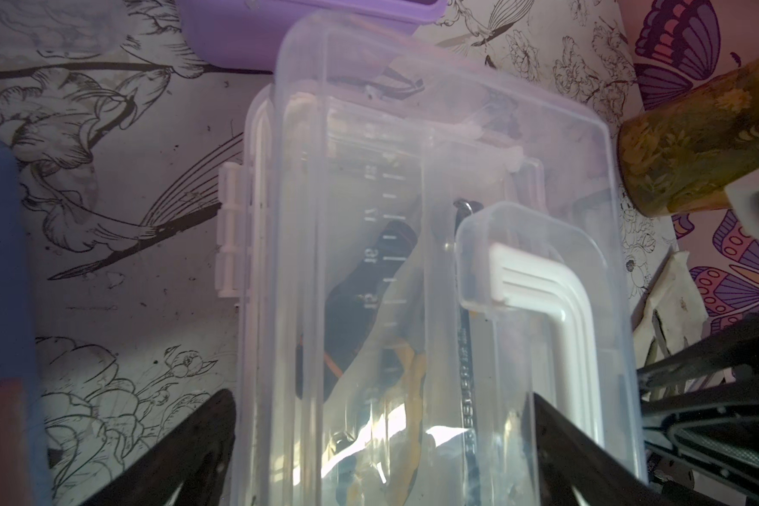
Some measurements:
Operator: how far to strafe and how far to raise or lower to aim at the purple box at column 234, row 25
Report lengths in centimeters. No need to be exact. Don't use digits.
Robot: eight centimetres to the left and twelve centimetres up
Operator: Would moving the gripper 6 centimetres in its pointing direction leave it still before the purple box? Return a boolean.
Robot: true
